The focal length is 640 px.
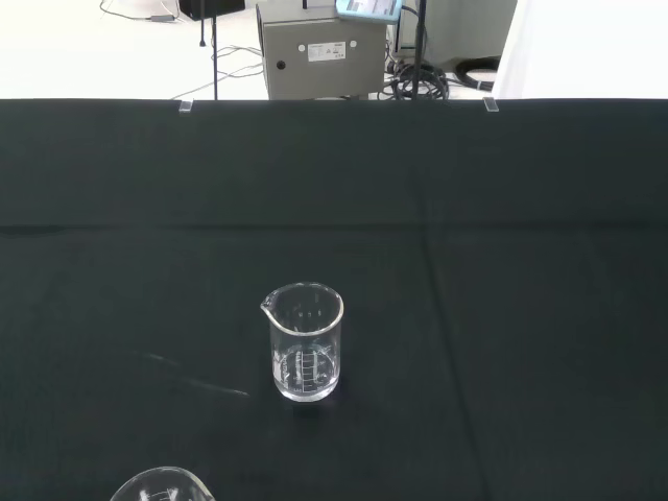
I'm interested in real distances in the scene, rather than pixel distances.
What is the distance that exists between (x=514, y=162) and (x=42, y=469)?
706mm

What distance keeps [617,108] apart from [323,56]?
1384 mm

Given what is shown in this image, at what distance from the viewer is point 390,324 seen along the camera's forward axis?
0.681 m

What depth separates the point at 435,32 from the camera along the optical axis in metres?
2.751

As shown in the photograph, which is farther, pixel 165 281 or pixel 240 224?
pixel 240 224

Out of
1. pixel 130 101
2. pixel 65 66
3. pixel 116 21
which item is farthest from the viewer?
pixel 116 21

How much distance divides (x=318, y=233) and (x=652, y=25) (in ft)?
3.755

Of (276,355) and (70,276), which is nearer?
(276,355)

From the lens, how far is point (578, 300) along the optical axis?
0.715 meters

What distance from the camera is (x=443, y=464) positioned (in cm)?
55.8

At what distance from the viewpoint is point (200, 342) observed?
0.658 metres

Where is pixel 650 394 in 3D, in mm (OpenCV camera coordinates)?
(302, 137, 620)

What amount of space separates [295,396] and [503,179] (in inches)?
18.39

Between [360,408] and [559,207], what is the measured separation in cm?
42.1

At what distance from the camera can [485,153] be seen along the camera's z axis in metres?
0.944

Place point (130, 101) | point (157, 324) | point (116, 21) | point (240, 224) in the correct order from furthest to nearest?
1. point (116, 21)
2. point (130, 101)
3. point (240, 224)
4. point (157, 324)

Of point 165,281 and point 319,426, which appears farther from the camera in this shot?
point 165,281

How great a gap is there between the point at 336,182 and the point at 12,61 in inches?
94.59

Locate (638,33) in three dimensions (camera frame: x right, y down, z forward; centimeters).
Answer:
(71.9, -52.0, 153.5)

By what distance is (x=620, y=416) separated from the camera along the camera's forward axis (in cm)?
59.8

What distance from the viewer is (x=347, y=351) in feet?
2.137

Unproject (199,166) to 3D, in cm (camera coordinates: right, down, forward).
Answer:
(-19.4, -12.1, 90.5)

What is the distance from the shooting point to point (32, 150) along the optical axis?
92.7cm
